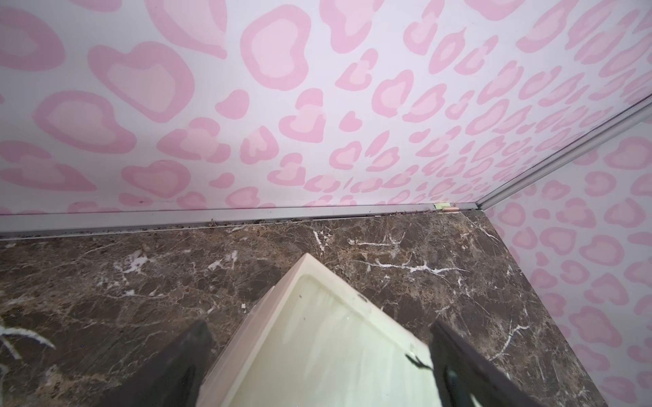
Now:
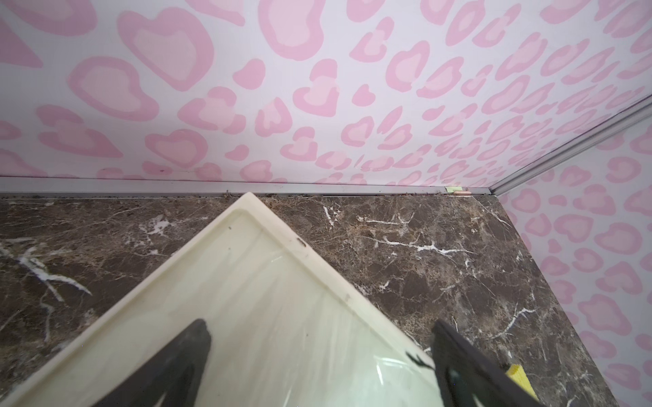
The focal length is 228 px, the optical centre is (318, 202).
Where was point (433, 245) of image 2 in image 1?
[425, 265]
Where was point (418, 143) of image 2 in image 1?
[406, 164]
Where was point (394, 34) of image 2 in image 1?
[379, 64]
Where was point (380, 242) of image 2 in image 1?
[372, 265]
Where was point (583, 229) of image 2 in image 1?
[568, 241]
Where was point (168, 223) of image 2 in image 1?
[147, 259]
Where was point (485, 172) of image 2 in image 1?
[471, 188]
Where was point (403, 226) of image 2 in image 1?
[395, 247]
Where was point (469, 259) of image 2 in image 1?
[461, 278]
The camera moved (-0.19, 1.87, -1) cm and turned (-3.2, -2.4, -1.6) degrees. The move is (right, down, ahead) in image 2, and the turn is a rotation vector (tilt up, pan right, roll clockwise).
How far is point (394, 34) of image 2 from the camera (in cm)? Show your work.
Match in image 1: (379, 64)
Lens distortion: small, but non-square pixels can throw off triangulation
Depth by eye ≈ 25.8 cm
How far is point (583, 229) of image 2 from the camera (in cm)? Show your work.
Match in image 1: (568, 241)
Lens distortion: small
With the camera's turn undone = (568, 241) rotated by (3.2, 2.4, 1.6) degrees = (587, 237)
Disparity in y = 237 − 229 = 8 px, too small to triangulate
Depth by eye ≈ 60.3 cm
